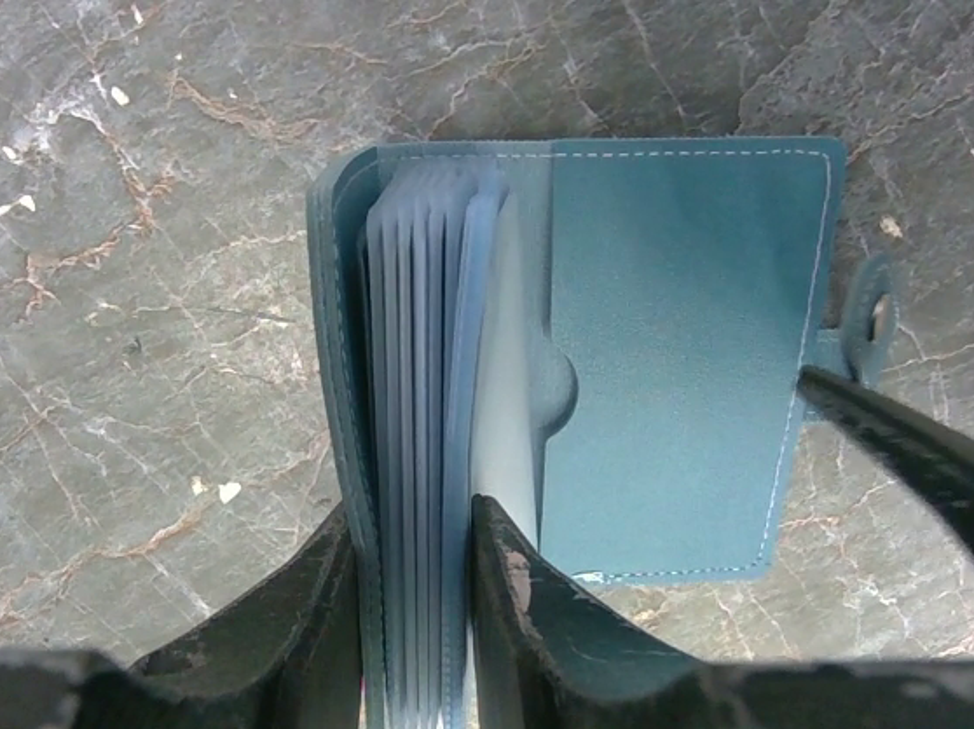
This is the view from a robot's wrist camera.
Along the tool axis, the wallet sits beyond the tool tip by 4.4 centimetres.
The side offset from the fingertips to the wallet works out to 3.3 centimetres to the right.
